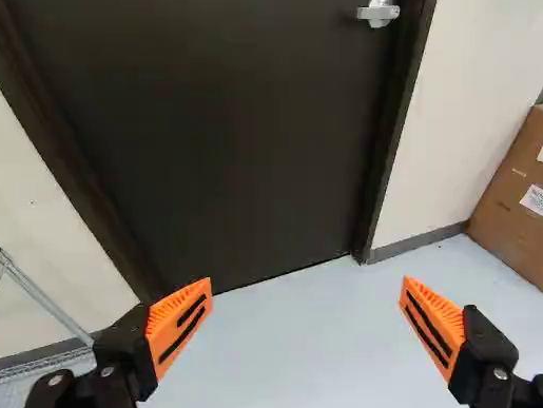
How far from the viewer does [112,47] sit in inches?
24.02

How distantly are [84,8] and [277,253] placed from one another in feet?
2.97

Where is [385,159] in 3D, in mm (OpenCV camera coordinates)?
(415, -161, 895)

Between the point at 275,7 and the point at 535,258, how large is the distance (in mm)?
1456

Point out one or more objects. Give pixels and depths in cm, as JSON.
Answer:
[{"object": "floor", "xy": [312, 354], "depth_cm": 86.2}]

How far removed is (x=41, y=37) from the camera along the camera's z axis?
56.0 cm

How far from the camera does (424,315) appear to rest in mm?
133

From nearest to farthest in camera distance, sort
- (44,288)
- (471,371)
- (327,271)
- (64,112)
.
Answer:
(471,371) < (64,112) < (44,288) < (327,271)

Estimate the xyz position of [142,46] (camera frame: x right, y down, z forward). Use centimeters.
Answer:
(-28.2, -34.6, 62.3)

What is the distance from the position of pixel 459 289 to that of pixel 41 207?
1.53 metres

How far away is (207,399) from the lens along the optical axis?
784 millimetres

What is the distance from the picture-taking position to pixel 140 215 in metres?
0.84

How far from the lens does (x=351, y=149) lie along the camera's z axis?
92.2 cm

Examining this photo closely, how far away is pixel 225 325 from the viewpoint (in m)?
0.99

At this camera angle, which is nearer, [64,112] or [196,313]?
[196,313]

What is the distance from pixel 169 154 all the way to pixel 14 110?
305 mm

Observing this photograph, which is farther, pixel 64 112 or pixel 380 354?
pixel 380 354

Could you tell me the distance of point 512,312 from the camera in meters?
0.93
